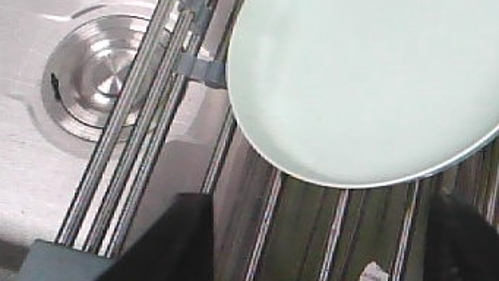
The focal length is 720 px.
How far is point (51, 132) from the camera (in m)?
0.520
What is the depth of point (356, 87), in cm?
36.7
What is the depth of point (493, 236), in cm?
10.1
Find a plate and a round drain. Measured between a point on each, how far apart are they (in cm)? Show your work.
Plate: at (398, 30), depth: about 37.6 cm
Round drain: at (88, 66), depth: about 54.7 cm
Offset across the image: about 21.9 cm
Depth offset = 54.7 - 37.6 = 17.1 cm
Total distance = sqrt(offset across the image^2 + depth offset^2) = sqrt(21.9^2 + 17.1^2) = 27.8 cm
